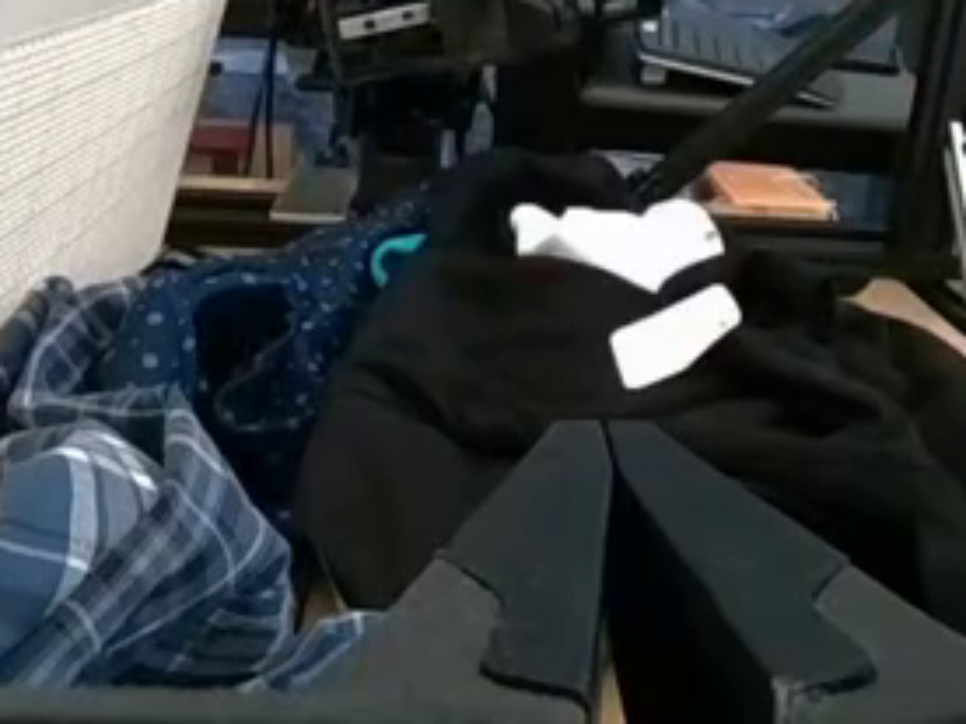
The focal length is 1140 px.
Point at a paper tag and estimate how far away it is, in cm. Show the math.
Position in the image: (663, 341)
Endpoints: (618, 365), (735, 310)
Size in the image = sqrt((735 - 618)^2 + (365 - 310)^2) = 129 px
Actual size ≈ 5.4 cm
Distance from the camera = focal length * actual size / size in the image = 1140 * 5.4 / 129 = 47.7 cm
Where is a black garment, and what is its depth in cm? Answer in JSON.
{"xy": [827, 407], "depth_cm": 42.8}
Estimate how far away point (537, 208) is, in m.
0.670
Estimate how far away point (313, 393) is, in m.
0.445
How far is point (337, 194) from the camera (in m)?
0.890
